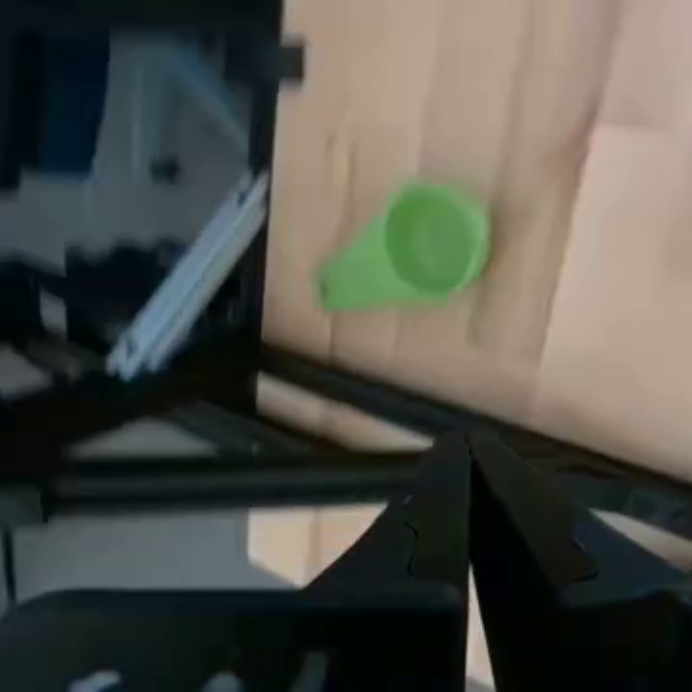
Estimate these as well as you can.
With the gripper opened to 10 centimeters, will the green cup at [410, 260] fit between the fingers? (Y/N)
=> Y
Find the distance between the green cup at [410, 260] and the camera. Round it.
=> 13 inches
